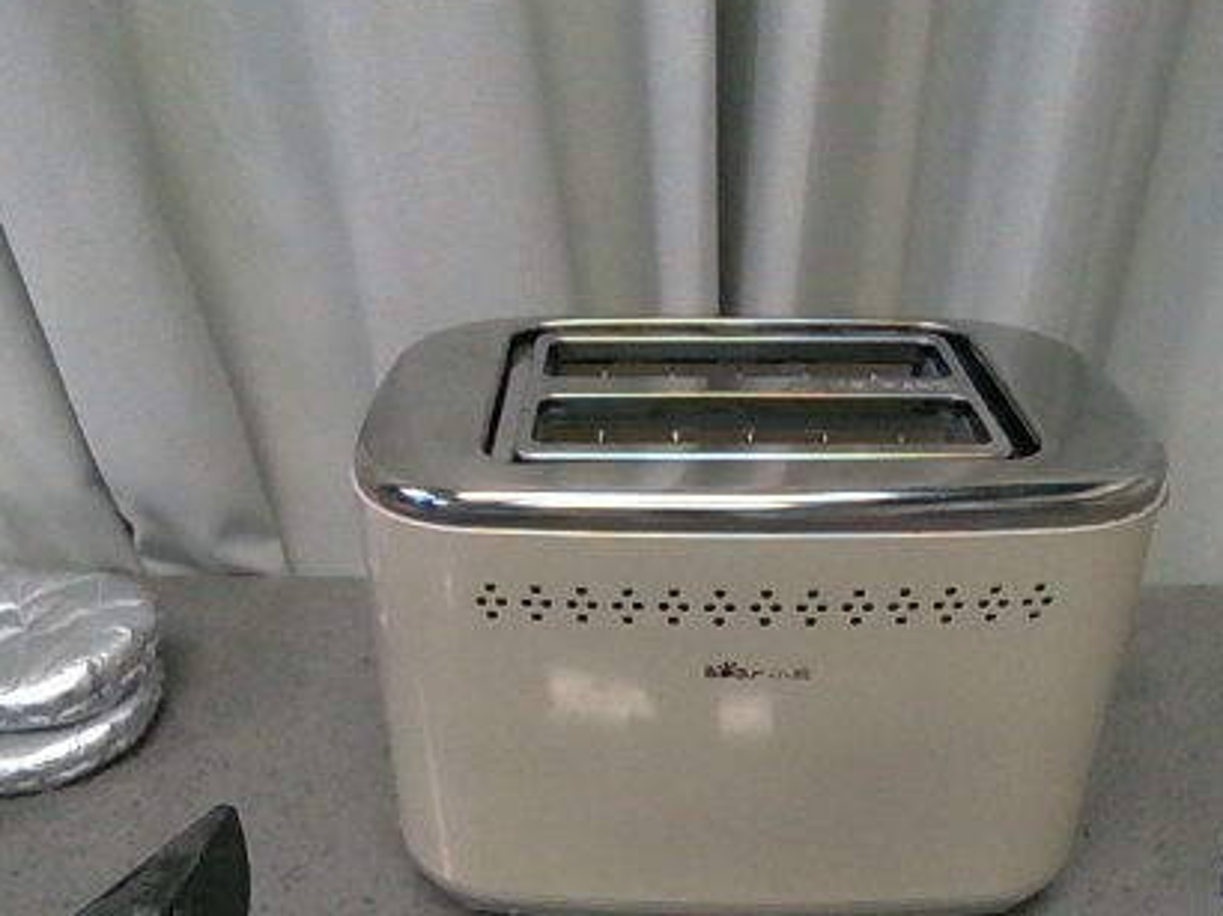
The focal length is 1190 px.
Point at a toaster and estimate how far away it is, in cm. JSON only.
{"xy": [759, 645], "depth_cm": 35.7}
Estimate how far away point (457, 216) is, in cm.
53.3
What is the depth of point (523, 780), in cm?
39.1
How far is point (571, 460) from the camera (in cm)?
35.6
